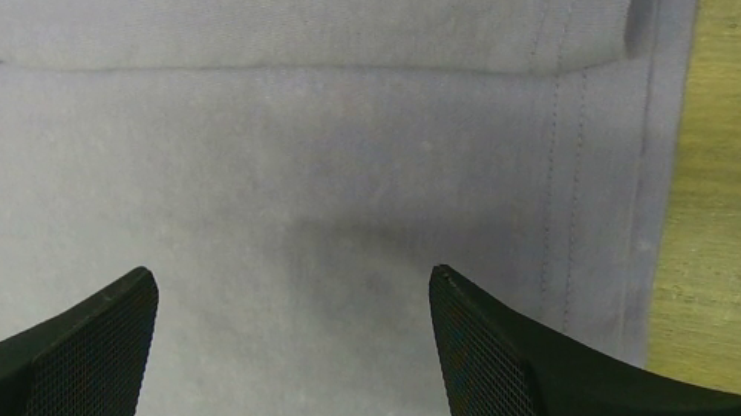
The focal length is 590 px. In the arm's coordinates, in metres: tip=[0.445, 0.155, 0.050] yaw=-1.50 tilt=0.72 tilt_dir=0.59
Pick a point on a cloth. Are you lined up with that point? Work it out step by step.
Cloth: pixel (290, 199)
Going straight down, the gripper lands at: (334, 241)
Error right in the image ≈ -0.014 m
Error up in the image ≈ 0.012 m
Image right, in the arm's axes = (cos(yaw), sin(yaw)) = (cos(-1.50), sin(-1.50)) = (0.071, -0.997)
Image up, in the arm's axes = (-sin(yaw), cos(yaw)) = (0.997, 0.071)
Move = error right × image right + error up × image up = -0.014 × (0.071, -0.997) + 0.012 × (0.997, 0.071) = (0.011, 0.015) m
Goal = tip + move = (0.445, 0.155) + (0.011, 0.015) = (0.456, 0.170) m
Length of the move = √(0.011² + 0.015²) = 0.019 m
Lined up (within 0.02 m)? 0.019 < 0.02, so yes
